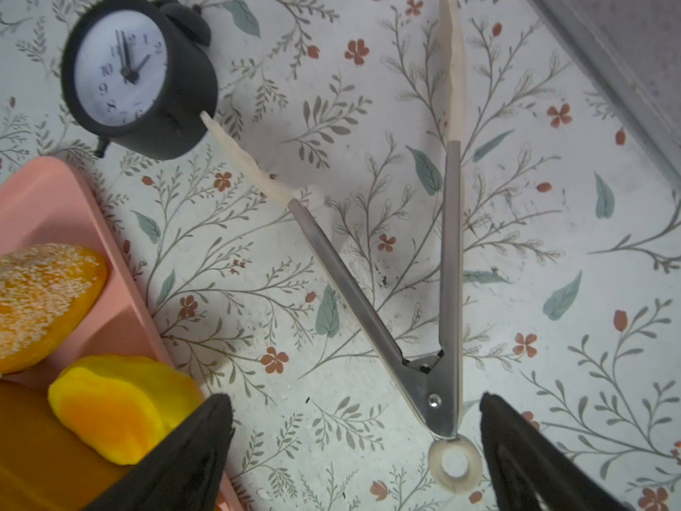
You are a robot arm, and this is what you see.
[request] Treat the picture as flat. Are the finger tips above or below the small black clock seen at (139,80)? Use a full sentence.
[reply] In the picture, the finger tips are below the small black clock seen at (139,80).
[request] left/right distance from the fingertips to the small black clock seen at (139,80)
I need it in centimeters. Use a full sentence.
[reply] The lateral move that lines the hand up with the small black clock seen at (139,80) is 14 cm to the left.
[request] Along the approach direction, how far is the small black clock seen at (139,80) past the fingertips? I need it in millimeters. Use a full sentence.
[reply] Along where the gripper points, the separation between its tips and the small black clock seen at (139,80) is 157 mm.
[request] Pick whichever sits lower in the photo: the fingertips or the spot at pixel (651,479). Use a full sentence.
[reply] In the photo, the spot at pixel (651,479) appears lower than the fingertips.
